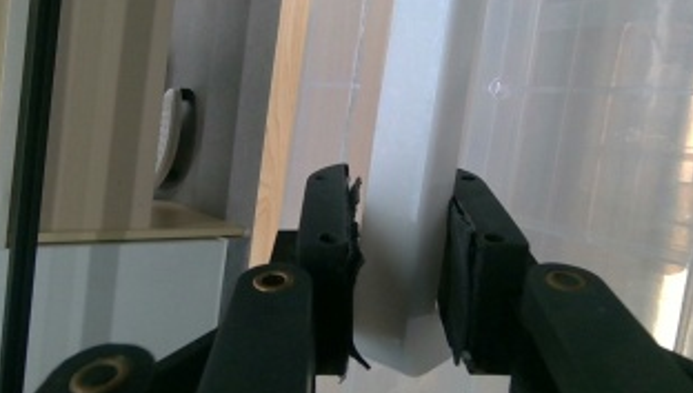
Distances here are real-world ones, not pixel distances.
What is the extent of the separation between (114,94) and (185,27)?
817mm

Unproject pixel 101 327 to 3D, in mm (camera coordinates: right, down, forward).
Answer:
(-679, 362, 1334)

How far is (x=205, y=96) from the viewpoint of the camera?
6.066 feet

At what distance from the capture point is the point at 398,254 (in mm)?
98

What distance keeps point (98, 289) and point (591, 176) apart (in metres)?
1.355

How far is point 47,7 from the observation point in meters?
0.872

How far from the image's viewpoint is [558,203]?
277 mm

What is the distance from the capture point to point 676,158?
0.233 metres

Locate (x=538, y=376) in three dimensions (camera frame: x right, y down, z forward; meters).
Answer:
(0.028, 0.027, 0.073)

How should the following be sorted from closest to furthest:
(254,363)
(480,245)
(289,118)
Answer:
(254,363), (480,245), (289,118)

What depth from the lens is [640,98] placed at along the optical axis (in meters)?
0.245

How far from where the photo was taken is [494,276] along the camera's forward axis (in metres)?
0.083

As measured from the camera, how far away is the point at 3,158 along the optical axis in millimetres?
1122

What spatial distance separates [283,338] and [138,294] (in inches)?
58.21

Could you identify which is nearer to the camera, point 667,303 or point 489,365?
point 489,365

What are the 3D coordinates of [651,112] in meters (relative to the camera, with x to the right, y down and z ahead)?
(0.153, -0.043, 0.241)

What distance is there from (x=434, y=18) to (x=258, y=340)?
0.067 meters

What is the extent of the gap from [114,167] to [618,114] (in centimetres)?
133.0

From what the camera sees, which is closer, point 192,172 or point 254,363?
point 254,363

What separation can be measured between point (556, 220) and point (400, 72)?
0.213m

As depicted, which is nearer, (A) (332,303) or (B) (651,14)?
(A) (332,303)

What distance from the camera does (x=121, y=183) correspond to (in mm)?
1342

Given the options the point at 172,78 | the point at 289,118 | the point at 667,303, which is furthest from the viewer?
the point at 172,78
